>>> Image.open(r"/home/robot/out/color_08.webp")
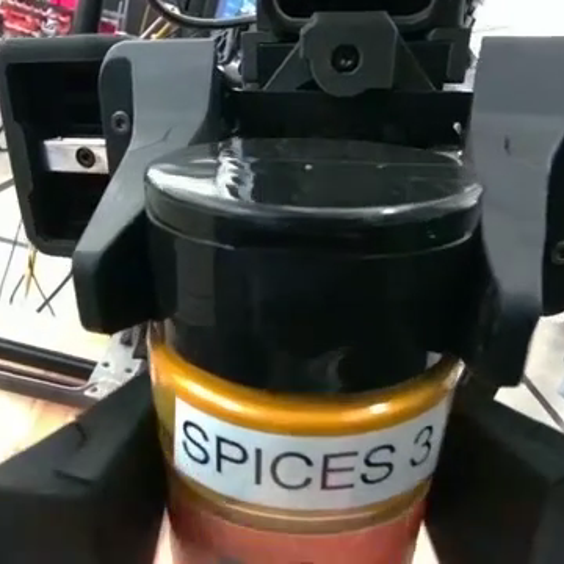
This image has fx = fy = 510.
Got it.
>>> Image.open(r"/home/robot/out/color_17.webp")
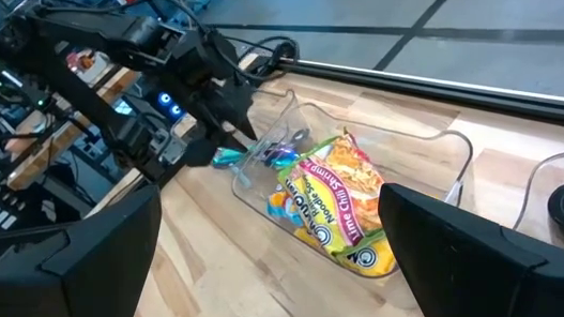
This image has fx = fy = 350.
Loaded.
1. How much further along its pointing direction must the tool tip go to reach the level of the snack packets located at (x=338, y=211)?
0.230 m
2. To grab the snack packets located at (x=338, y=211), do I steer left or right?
right
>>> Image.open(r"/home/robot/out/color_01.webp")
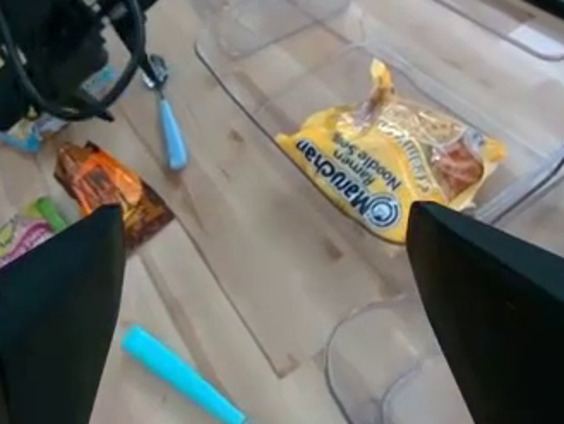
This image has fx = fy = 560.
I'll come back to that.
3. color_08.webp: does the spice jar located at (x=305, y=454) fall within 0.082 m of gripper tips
yes
